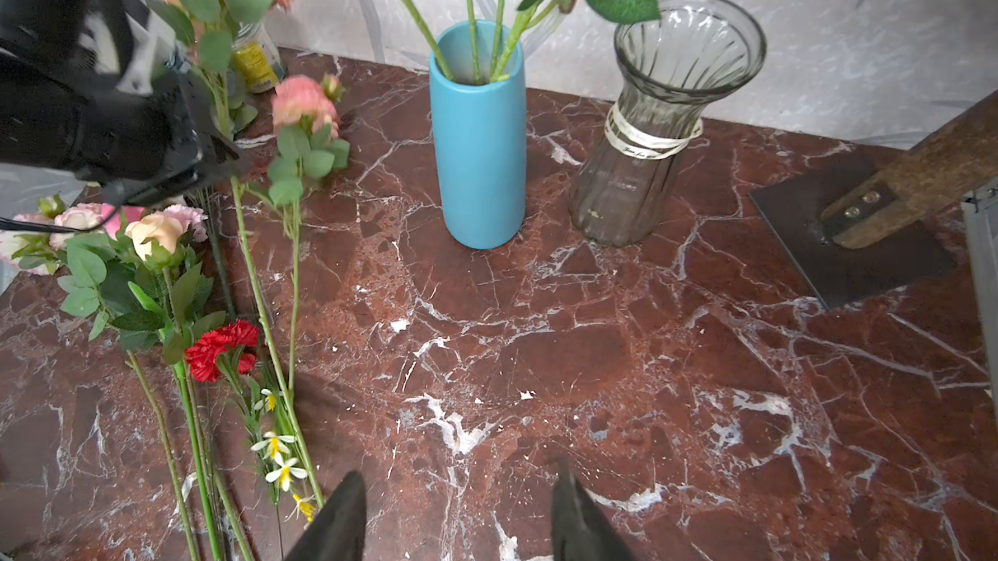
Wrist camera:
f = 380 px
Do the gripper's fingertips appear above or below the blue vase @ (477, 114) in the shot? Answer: The gripper's fingertips appear below the blue vase @ (477, 114) in the shot.
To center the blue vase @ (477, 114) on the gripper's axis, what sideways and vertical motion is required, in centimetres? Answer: The gripper should go 1.4 cm to the right and 6.0 cm up.
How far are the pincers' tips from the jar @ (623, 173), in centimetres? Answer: Estimated at 32.6 cm.
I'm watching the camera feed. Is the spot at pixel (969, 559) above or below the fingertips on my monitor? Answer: The spot at pixel (969, 559) appears below the fingertips in the picture.
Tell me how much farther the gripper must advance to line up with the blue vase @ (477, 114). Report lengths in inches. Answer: 9.5 in.
